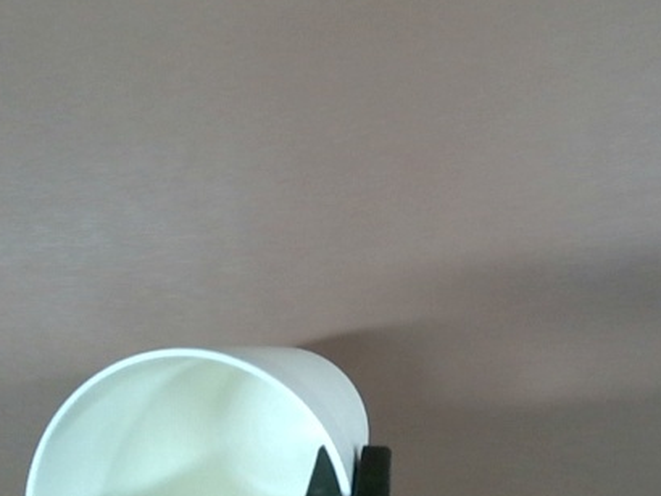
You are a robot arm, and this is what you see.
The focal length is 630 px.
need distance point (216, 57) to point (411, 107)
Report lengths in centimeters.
about 7.7 centimetres
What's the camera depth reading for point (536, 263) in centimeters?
about 23.8 centimetres
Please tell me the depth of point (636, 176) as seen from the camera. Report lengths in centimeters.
about 23.6 centimetres
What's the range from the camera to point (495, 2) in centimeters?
about 24.1 centimetres
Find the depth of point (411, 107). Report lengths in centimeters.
about 24.2 centimetres
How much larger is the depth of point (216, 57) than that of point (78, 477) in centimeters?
about 9.1 centimetres
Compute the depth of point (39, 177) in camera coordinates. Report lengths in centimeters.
about 25.0 centimetres
